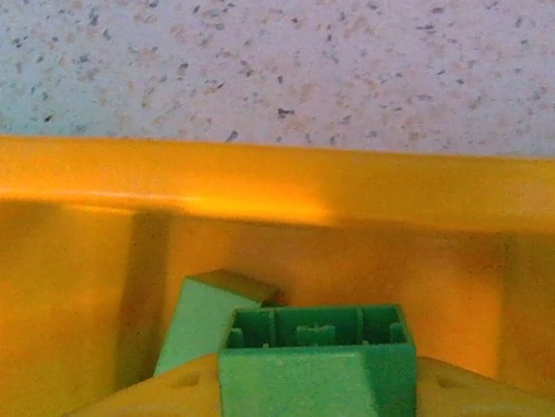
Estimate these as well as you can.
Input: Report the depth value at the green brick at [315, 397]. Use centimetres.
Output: 7.5cm.
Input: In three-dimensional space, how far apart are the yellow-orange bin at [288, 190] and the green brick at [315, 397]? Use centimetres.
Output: 3.2cm.
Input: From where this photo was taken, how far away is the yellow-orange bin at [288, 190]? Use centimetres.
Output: 7.0cm.
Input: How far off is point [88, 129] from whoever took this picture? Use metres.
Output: 0.164m.
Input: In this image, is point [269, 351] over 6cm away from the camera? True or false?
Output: True.
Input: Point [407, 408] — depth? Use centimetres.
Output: 7.6cm.
